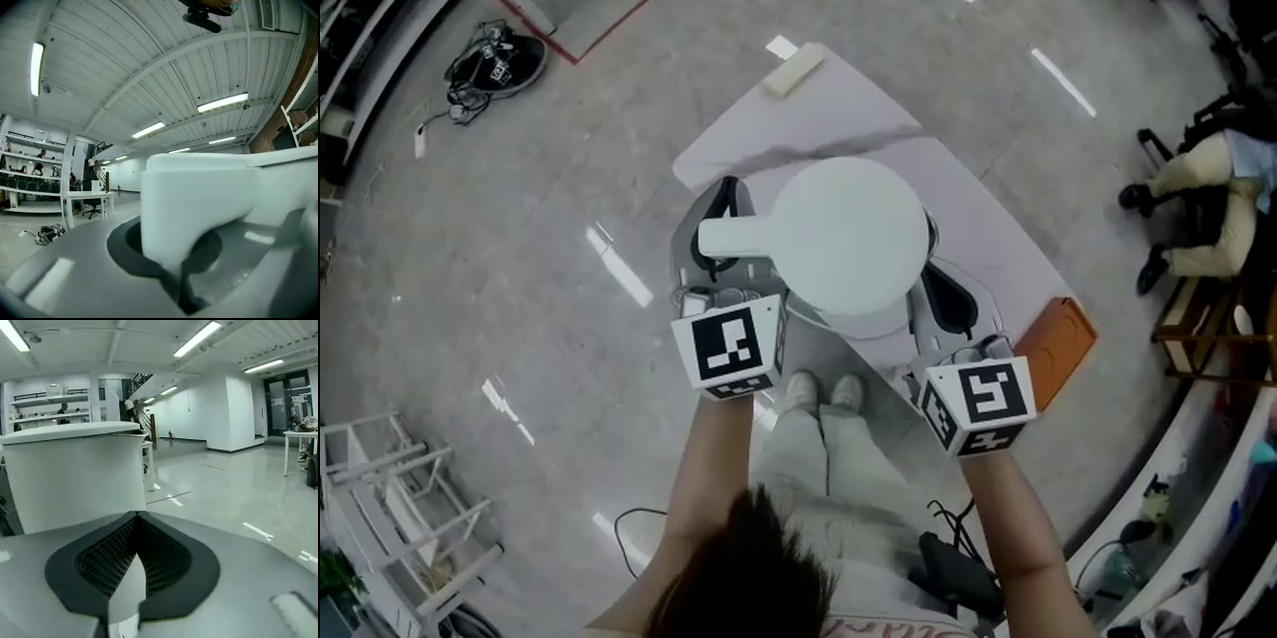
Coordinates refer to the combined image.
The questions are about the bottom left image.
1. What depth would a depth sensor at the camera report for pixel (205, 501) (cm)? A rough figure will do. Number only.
190
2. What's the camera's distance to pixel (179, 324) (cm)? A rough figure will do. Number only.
167
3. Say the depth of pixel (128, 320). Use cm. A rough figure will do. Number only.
144
